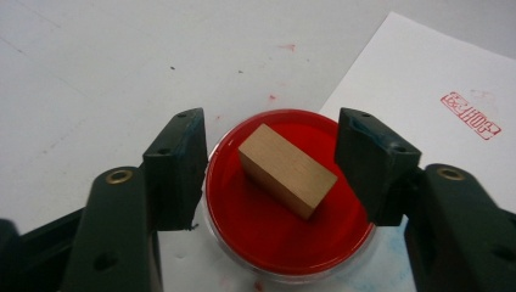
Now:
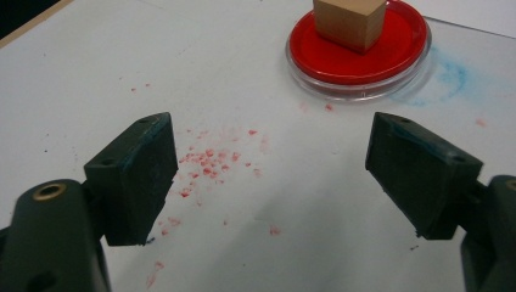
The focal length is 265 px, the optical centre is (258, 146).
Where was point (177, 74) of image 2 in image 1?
[38, 195]
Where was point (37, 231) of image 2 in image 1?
on the gripper
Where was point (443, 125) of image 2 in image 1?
out of view
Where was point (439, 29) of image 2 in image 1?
hidden
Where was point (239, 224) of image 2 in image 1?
out of view
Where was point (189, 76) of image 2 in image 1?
[58, 200]
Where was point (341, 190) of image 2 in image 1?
out of view
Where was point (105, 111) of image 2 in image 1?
out of view
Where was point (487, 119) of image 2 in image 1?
out of view
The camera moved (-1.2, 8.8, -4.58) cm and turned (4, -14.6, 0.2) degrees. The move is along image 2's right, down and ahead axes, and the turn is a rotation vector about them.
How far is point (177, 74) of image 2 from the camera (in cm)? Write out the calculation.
In image 1: (38, 195)
Lens distortion: small
Corrected for the turn = (38, 195) rotated by (-4, 14.6, -0.2) degrees = (132, 206)
Shift in y = 206 − 74 = 132 px
Pixels from centre = 206 − 146 = 60 px
Depth = (focal length × move down − pixels from centre × move ahead) ÷ shift = (265 × 8.8 − 60 × (-4.58)) ÷ 132 = (2332 − (-274.8)) ÷ 132 = 2606.8 ÷ 132 = 19.7 cm
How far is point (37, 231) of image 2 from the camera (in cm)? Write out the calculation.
In image 1: it moves with the camera, so can't triangulate
Estimated depth ≈ 5.3 cm
